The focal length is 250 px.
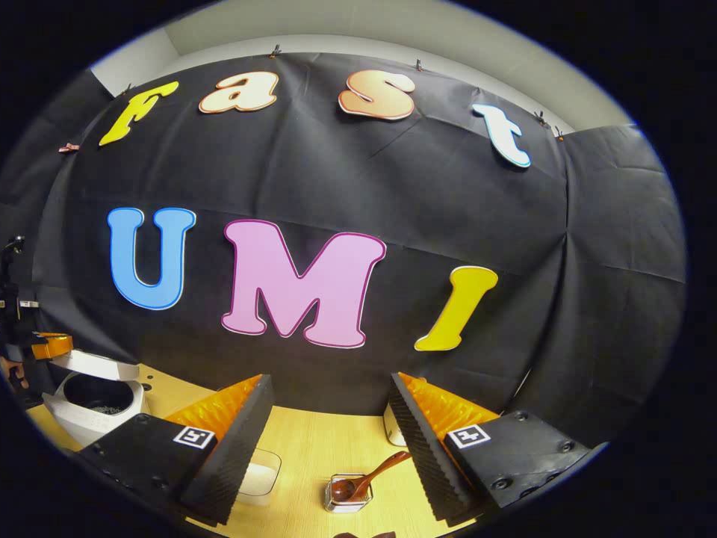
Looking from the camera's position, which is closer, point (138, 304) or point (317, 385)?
point (138, 304)

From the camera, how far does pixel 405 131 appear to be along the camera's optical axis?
1.681 feet

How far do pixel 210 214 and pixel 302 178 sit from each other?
224 millimetres

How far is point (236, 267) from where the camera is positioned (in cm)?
47.2

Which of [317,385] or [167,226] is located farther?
[317,385]

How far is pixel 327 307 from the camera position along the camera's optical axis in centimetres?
52.8

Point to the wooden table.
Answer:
(309,448)

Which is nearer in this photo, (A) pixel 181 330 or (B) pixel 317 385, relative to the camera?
(A) pixel 181 330

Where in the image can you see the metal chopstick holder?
(346,495)

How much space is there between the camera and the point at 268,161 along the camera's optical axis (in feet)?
1.50

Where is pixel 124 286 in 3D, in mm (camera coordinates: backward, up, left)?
(-386, -46, 589)

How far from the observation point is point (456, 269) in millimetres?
560

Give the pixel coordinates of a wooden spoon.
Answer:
(373, 476)

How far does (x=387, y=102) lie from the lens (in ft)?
1.66

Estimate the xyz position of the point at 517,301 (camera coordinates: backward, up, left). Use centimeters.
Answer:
(-59.4, -10.3, -47.8)

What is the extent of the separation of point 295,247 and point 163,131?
0.55 meters

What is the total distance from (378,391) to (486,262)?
0.52 m

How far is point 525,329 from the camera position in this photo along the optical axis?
593 mm

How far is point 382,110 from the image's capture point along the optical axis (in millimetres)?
505

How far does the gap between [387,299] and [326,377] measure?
0.30m
